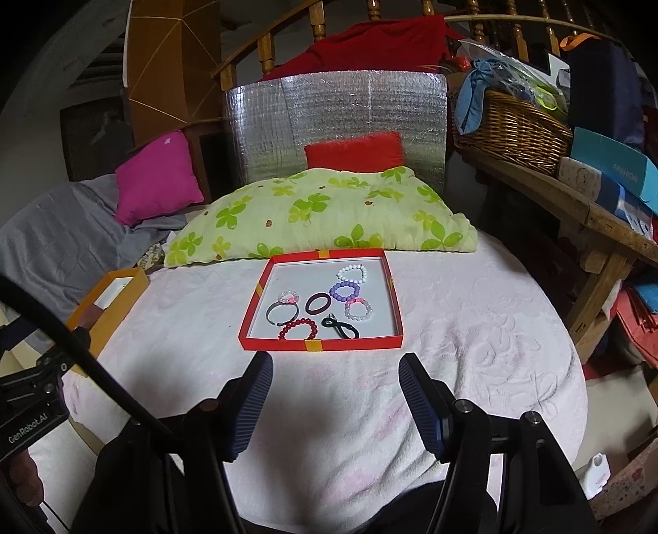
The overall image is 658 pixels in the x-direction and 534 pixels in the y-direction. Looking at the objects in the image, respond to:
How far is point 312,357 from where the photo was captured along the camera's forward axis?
1.270ft

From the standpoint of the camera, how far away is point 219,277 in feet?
1.961

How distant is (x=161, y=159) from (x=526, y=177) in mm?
1231

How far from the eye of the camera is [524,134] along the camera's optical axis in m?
0.466

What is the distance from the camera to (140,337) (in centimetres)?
44.2

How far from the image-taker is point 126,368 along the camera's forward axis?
14.71 inches

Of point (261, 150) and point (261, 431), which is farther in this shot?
point (261, 150)

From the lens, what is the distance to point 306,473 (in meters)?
0.249

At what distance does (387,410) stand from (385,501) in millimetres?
127

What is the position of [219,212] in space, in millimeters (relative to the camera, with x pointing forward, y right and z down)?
(672, -336, -225)

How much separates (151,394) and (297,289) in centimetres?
36.2

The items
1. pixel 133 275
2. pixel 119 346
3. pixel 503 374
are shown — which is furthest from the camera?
pixel 133 275

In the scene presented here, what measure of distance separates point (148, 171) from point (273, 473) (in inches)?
42.33

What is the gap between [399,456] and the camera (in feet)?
0.837

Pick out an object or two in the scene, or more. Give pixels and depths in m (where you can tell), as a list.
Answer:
- pillow (321, 218): 0.609 m
- tray (325, 346): 0.387 m
- bed (473, 370): 0.336 m
- box (109, 302)

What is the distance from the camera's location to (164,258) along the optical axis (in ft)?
2.222

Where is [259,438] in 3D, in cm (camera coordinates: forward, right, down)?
(28.7, -9.9, 20.3)

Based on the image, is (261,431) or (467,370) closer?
(261,431)
